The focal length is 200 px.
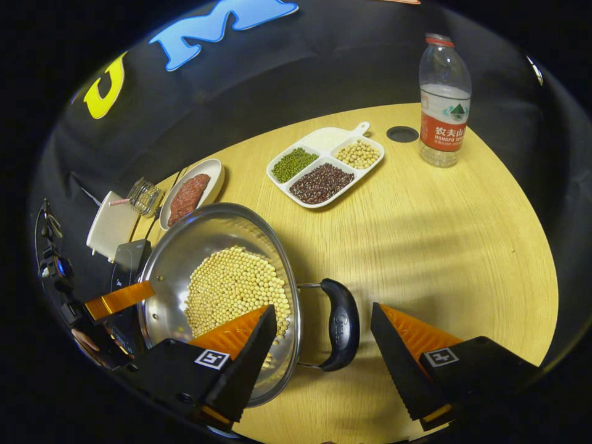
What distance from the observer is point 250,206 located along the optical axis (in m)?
0.314

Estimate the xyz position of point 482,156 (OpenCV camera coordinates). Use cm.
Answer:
(27.6, -12.0, 18.3)

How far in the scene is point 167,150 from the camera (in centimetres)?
51.8

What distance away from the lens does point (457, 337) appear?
0.334 ft

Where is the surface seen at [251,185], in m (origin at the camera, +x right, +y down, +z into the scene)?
(-0.082, -0.075, 0.349)

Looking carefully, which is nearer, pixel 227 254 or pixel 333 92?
pixel 227 254

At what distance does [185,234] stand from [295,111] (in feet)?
1.273

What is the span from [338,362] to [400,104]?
53.2 cm

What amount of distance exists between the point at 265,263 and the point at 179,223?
145 mm

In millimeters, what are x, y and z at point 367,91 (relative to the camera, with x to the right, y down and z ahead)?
(147, -341, 338)

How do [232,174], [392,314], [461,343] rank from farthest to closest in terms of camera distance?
[232,174] > [392,314] > [461,343]

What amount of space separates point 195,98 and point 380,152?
1.562ft

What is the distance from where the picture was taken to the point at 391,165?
246 mm

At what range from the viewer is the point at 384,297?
0.522ft

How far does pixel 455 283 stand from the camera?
0.133 metres

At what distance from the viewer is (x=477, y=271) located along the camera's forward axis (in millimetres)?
126

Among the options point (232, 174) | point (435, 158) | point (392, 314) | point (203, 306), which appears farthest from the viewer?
point (232, 174)

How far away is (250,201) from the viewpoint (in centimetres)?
32.3

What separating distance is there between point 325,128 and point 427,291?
1.136 feet

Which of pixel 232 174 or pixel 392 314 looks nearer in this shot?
pixel 392 314

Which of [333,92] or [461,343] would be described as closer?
[461,343]

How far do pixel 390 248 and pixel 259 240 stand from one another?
0.143 m

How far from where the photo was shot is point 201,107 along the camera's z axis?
0.397m
